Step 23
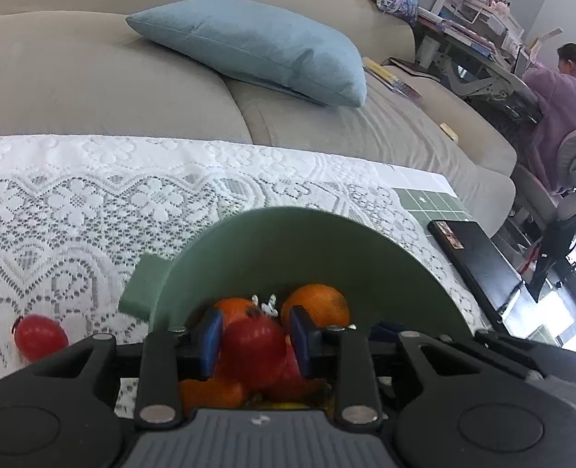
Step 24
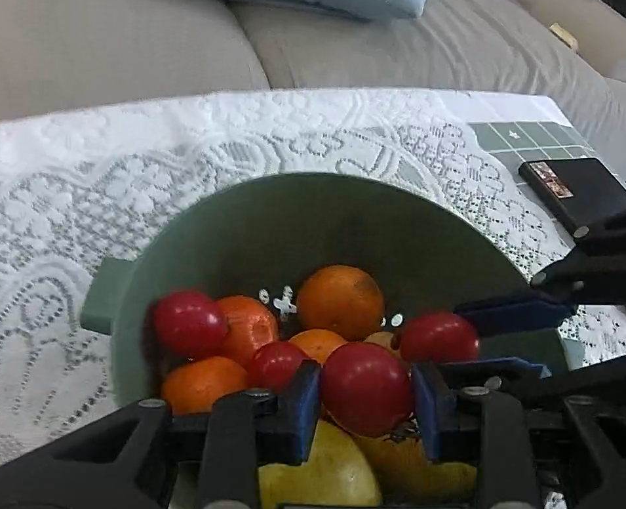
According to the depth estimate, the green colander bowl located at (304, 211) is 25.5 cm from the camera.
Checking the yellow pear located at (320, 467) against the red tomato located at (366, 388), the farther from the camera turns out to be the yellow pear.
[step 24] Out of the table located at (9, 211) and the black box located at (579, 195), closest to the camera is the table.
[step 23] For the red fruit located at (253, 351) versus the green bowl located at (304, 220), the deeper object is the green bowl.
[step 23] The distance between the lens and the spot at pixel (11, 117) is 29.0 cm.
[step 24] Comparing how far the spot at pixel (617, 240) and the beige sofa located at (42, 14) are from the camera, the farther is the beige sofa located at (42, 14).
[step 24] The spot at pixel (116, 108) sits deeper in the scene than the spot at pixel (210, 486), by 31.5 cm.
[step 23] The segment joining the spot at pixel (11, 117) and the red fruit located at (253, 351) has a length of 39.1 cm.
